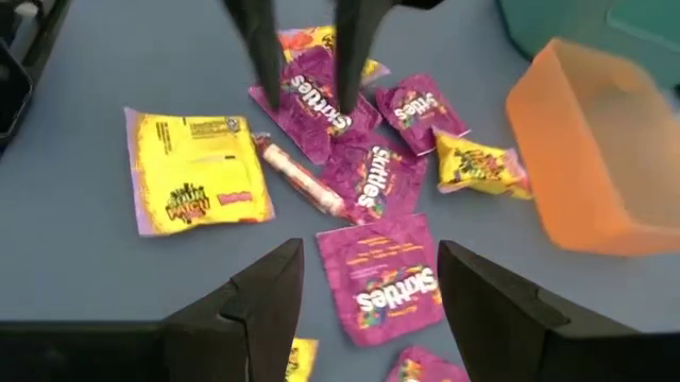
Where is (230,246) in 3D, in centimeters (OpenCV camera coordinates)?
(-6.6, 3.2, 20.1)

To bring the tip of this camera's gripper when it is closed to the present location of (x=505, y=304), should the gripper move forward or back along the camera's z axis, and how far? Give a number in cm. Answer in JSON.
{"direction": "back", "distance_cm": 3.9}

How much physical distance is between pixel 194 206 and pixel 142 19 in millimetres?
164

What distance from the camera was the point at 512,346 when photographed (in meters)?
0.069

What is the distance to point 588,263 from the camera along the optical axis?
0.948 feet

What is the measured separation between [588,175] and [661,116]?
144 mm

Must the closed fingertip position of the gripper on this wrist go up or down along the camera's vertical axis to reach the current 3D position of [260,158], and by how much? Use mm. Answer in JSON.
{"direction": "up", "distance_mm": 42}

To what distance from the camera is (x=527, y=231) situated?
283mm

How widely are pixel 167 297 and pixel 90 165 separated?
9.1 cm

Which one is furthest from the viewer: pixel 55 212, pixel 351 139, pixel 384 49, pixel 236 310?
pixel 384 49

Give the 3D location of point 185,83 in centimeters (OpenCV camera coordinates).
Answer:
(-11.1, -7.7, 24.3)

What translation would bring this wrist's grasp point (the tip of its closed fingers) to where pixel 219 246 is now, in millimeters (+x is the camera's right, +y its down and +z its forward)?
(-82, 13, 90)

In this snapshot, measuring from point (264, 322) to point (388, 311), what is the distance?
0.159 m

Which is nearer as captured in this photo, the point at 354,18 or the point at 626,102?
the point at 354,18

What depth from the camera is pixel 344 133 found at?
0.258 m

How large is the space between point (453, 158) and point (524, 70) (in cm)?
21.5

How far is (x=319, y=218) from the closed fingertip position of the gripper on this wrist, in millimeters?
122

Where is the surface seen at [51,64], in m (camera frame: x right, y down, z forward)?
(-0.185, -0.082, 0.217)

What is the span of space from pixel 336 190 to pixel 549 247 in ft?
0.612

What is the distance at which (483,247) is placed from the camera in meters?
0.261

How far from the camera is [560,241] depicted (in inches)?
10.98

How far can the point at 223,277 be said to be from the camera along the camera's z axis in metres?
0.193

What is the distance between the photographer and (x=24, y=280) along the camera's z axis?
0.164m

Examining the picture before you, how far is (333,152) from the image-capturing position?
0.254 meters

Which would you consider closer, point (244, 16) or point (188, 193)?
point (244, 16)

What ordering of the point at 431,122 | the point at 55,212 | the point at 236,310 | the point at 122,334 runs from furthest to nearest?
the point at 431,122 → the point at 55,212 → the point at 236,310 → the point at 122,334

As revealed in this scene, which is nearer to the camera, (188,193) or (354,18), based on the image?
(354,18)
